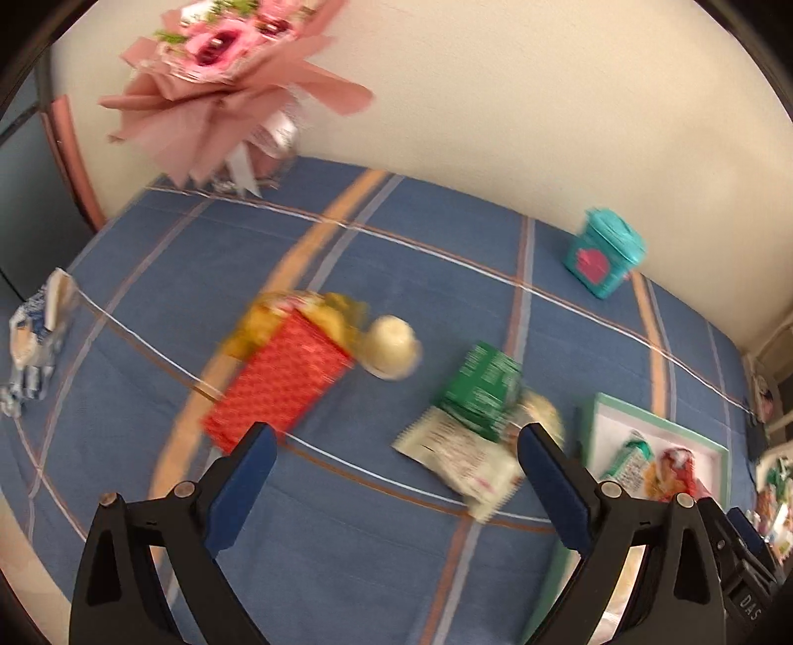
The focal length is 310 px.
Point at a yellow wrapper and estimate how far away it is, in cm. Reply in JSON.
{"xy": [329, 319], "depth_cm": 21.9}
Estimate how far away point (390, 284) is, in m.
0.287
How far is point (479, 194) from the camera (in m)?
0.421
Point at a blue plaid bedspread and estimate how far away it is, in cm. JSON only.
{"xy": [347, 570], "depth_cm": 16.3}
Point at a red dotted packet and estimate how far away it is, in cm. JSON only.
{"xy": [277, 387], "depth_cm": 19.5}
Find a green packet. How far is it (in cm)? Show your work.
Position in the image: (483, 391)
Opposite edges: (456, 371), (511, 408)
Size in the image = √((511 - 456)² + (408 - 371)²) = 66 px
Physical size ≈ 4.7 cm
Depth = focal length × physical size / size in the image = 310 × 4.7 / 66 = 22.1 cm
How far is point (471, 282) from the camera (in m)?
0.300
